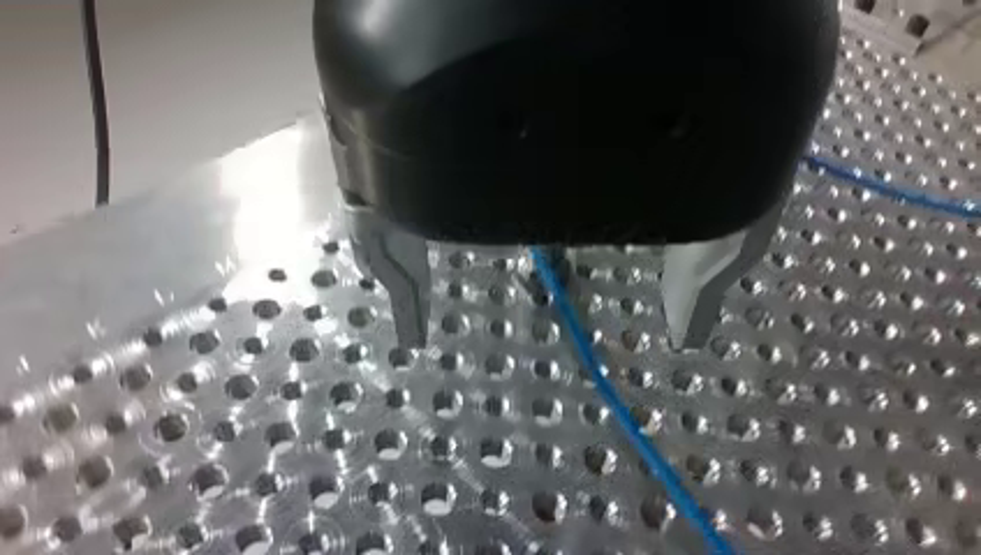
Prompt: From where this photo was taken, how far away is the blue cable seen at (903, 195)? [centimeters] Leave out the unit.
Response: 27.1

